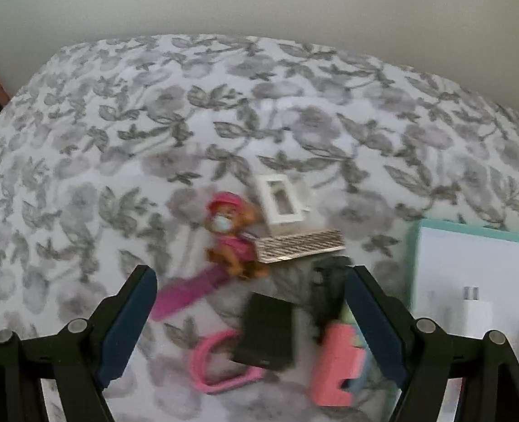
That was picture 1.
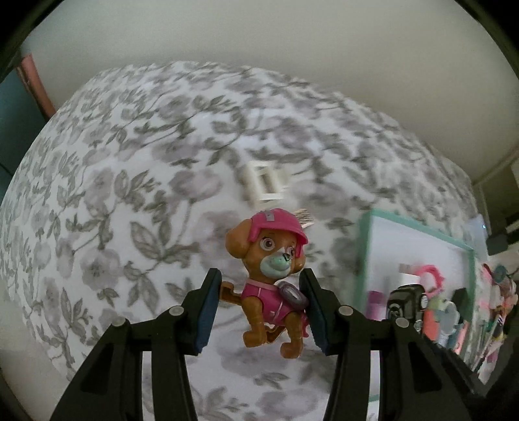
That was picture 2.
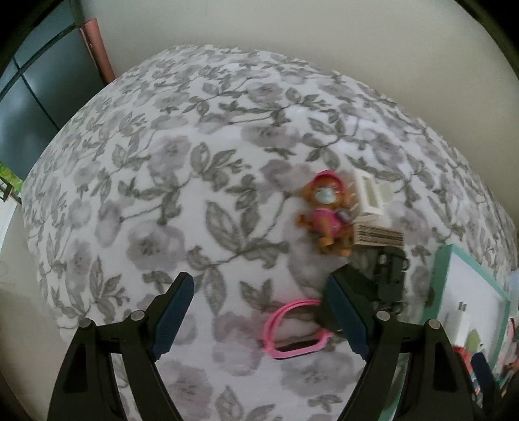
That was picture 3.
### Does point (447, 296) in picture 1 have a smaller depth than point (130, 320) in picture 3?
No.

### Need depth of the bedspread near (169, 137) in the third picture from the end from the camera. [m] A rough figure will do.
0.33 metres.

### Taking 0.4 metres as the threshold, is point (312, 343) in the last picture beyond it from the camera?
No.

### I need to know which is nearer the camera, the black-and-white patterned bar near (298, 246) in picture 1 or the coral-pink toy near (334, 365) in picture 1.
The coral-pink toy.

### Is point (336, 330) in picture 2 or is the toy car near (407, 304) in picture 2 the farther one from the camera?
The toy car near (407, 304) in picture 2.

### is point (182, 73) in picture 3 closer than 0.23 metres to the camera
No.

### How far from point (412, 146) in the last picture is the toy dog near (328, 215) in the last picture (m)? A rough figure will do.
0.24 metres.

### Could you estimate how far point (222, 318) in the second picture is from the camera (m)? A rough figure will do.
0.19 metres.

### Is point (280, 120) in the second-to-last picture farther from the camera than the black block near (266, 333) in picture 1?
Yes.

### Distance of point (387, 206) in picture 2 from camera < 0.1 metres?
No.

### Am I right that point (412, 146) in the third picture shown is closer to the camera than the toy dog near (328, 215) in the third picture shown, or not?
No.

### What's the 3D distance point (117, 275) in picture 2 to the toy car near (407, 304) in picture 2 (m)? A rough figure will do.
0.29 metres.

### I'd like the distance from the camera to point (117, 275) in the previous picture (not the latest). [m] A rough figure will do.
0.19 metres.

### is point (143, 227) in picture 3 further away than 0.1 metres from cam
Yes.

